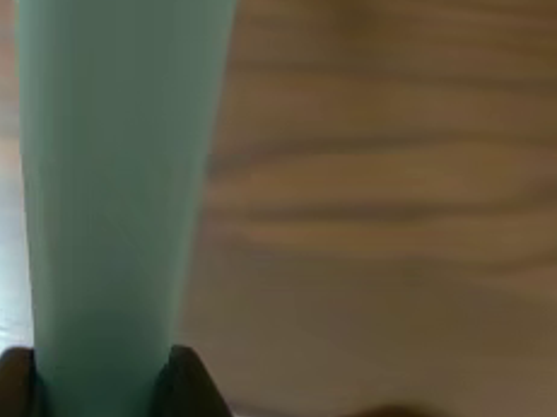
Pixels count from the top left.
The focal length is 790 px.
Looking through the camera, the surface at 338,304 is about 287 millimeters away.
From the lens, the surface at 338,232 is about 278 millimeters away.
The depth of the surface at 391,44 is 259 millimeters.
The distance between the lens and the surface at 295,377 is 294 millimeters.
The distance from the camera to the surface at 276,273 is 279 millimeters.
